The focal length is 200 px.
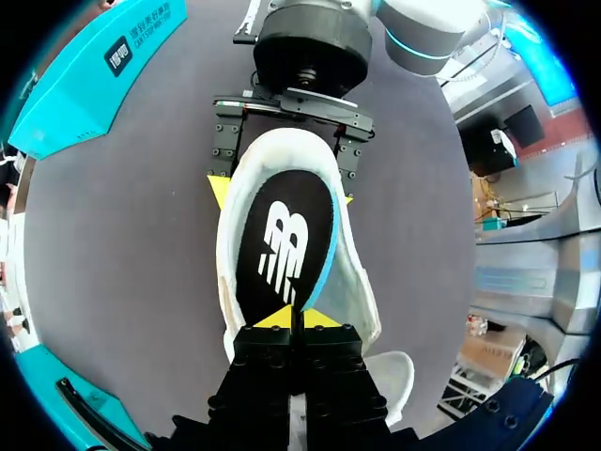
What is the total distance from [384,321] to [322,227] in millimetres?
191

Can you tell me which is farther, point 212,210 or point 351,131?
point 212,210

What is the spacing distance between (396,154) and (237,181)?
23.5 centimetres

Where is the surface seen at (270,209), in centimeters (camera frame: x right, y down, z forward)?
(-1.5, -1.1, 10.7)

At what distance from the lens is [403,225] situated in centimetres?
23.4

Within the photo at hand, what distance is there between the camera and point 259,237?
10.8 centimetres

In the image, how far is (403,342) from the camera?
224mm

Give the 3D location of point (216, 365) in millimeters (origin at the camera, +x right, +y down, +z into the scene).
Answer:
(-92, 151, 171)

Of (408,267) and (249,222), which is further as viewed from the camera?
(408,267)

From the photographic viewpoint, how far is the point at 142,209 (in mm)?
168

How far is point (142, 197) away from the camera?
169 mm

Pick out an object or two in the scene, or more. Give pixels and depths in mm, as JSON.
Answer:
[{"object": "black insole", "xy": [282, 247], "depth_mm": 107}]

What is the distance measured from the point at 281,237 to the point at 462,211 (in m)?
0.350

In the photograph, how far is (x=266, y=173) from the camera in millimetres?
106

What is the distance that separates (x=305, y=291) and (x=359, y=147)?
12.3 centimetres

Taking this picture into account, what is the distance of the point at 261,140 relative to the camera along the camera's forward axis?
98 millimetres

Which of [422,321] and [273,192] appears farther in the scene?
[422,321]

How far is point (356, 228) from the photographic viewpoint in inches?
8.60
